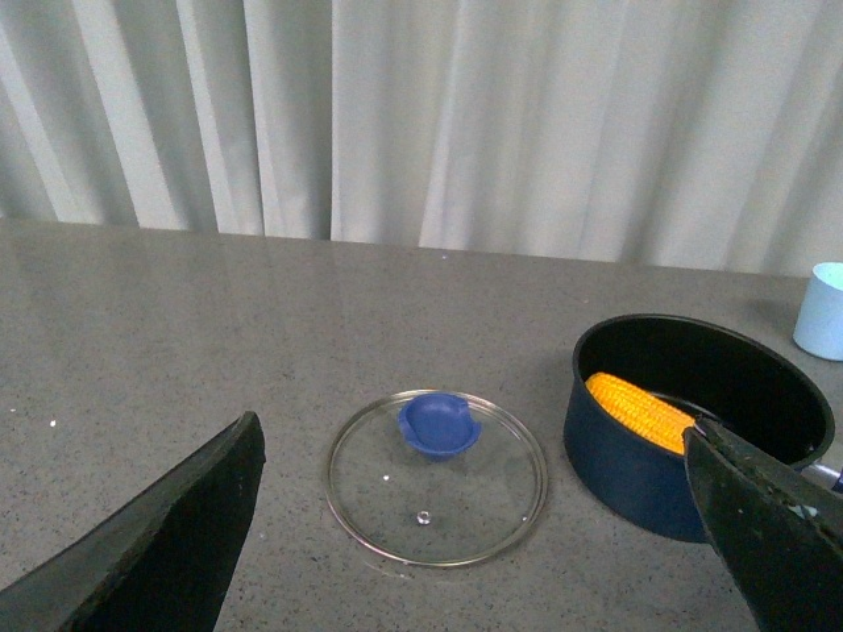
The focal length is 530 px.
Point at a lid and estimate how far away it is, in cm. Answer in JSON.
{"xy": [423, 503], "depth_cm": 37.7}
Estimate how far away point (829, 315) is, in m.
0.516
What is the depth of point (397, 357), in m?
0.530
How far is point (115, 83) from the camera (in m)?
0.665
